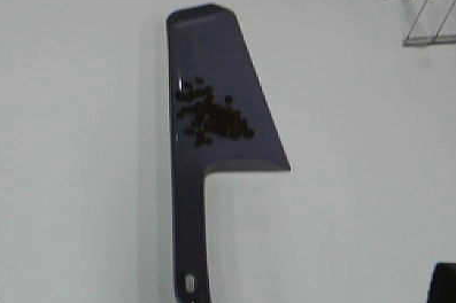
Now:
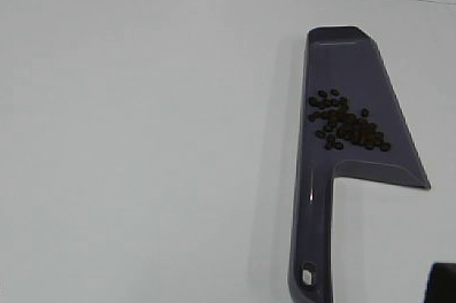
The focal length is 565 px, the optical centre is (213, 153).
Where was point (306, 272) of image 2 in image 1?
[188, 280]
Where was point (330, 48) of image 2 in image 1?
[191, 29]
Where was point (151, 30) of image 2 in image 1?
[7, 33]
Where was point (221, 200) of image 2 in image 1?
[104, 222]
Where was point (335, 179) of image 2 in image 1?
[206, 177]
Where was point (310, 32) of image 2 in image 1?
[169, 17]
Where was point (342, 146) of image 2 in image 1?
[211, 140]
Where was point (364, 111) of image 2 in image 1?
[228, 98]
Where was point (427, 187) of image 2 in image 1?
[288, 169]
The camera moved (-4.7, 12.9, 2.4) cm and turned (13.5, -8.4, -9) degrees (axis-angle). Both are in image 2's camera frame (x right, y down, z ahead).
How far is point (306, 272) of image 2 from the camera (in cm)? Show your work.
In image 1: (188, 280)
Lens distortion: small
Without the rotation = (188, 280) rotated by (-13.5, 8.4, 9) degrees = (240, 431)
Disparity in y = 431 - 272 = 159 px
Pixels from centre = 431 - 153 = 278 px
Depth = (focal length * move down - pixels from centre * move ahead) / disparity = (565 * 12.9 - 278 * 2.4) / 159 = (7288.5 - 667.2) / 159 = 6621.3 / 159 = 41.6 cm
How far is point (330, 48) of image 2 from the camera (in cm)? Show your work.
In image 1: (191, 29)
Lens distortion: small
Without the rotation = (191, 29) rotated by (-13.5, 8.4, 9) degrees = (283, 168)
Disparity in y = 168 - 48 = 120 px
Pixels from centre = 168 - 153 = 15 px
Depth = (focal length * move down - pixels from centre * move ahead) / disparity = (565 * 12.9 - 15 * 2.4) / 120 = (7288.5 - 36) / 120 = 7252.5 / 120 = 60.4 cm
